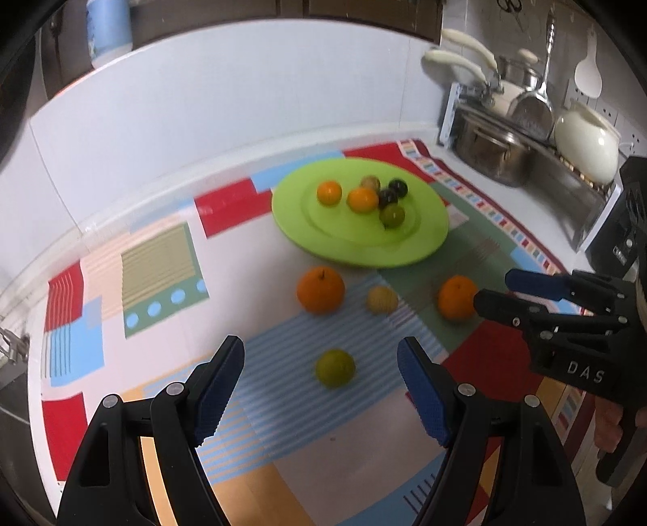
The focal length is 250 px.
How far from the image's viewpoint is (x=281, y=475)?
13.1 centimetres

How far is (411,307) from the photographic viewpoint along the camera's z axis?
21.8 cm

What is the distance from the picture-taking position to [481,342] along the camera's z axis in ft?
0.632

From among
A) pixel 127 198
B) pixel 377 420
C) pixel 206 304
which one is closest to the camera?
pixel 377 420

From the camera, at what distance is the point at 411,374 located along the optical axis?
0.302ft

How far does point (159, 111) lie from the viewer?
20.2 cm

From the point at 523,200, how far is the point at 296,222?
46.1 cm

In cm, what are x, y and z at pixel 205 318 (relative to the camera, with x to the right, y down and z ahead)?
(-10.6, 4.0, 20.9)

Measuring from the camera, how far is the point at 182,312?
0.211 meters

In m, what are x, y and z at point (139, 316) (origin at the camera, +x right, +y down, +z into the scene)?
(-0.188, 0.044, 0.206)

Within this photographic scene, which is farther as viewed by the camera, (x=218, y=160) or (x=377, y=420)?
(x=218, y=160)

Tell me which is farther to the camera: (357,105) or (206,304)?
(357,105)

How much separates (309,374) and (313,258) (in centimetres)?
11.8

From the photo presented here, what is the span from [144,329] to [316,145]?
1.119 feet

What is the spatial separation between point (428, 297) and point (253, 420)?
189 mm

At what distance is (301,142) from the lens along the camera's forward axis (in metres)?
0.339

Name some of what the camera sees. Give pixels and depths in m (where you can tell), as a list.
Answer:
- counter (538, 202)
- cloth (162, 267): 0.246 m
- steel pot (491, 152): 0.355 m
- small green citrus (335, 368): 0.164 m
- small yellowish fruit (381, 300): 0.201 m
- cream kettle (586, 142)

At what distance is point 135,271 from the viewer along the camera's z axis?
0.242 meters
